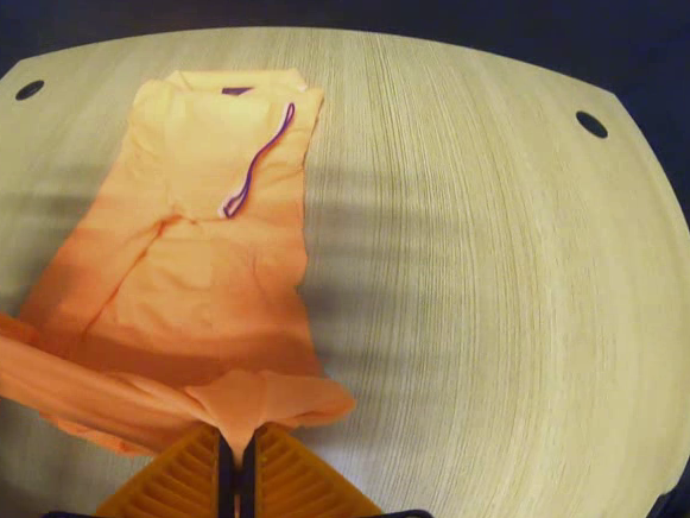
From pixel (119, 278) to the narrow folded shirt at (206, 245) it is 75 mm.
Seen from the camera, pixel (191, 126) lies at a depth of 352 mm.
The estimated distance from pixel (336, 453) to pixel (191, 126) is 364 mm.
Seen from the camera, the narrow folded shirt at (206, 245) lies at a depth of 282 mm.
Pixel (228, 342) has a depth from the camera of 244 mm.
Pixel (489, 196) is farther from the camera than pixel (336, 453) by 117 mm.
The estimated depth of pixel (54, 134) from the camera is 345 mm.
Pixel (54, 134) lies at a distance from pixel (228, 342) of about 378 mm.
